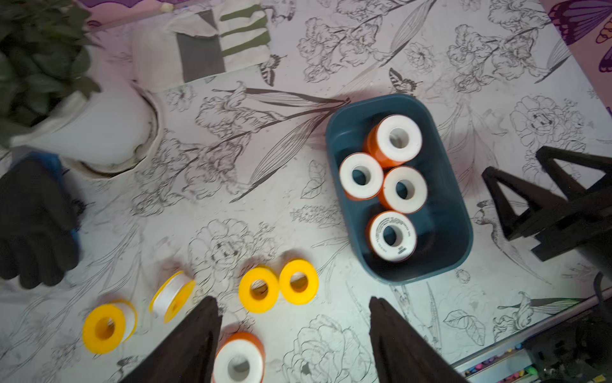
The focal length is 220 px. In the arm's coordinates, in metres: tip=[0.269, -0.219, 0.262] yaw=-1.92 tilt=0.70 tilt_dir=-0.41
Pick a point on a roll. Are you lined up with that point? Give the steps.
Roll: pixel (394, 141)
Where the gripper would land if it went straight down: (288, 261)
Error right in the image ≈ 0.165 m
Error up in the image ≈ 0.169 m
Image right, in the arm's axes = (cos(yaw), sin(yaw)) = (cos(-1.92), sin(-1.92)) = (-0.342, -0.940)
Image up, in the arm's axes = (-sin(yaw), cos(yaw)) = (0.940, -0.342)
Move = error right × image right + error up × image up = 0.165 × (-0.342, -0.940) + 0.169 × (0.940, -0.342) = (0.102, -0.213) m
Goal = tip + move = (0.269, -0.219) + (0.102, -0.213) = (0.371, -0.432) m
Distance to move = √(0.102² + (-0.213)²) = 0.236 m
Lined up (within 0.02 m)? 0.236 ≥ 0.02, so no
